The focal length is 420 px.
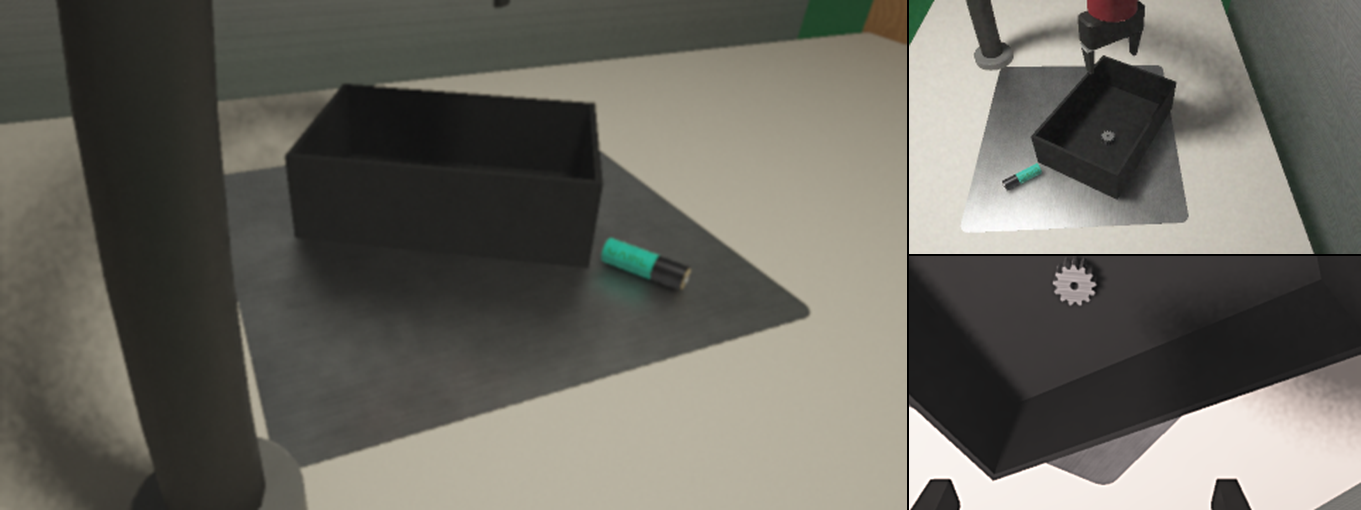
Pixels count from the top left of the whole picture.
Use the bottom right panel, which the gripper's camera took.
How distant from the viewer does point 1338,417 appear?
375 millimetres

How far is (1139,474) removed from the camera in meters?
0.418

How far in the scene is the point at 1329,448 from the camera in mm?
399

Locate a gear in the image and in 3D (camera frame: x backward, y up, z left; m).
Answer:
(1074,280), at (-0.272, 0.065, 0.038)

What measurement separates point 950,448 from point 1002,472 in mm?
129

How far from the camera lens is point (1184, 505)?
0.451 m

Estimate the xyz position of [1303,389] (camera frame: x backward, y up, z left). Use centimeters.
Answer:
(-35.4, -0.6, -13.8)

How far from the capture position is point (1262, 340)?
272mm

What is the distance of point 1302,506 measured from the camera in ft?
1.491

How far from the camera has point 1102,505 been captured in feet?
1.475

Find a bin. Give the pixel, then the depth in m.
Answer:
(1112, 357), 0.327 m

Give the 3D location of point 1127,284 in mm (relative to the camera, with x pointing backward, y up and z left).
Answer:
(-291, 66, 5)

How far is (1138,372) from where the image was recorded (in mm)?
308
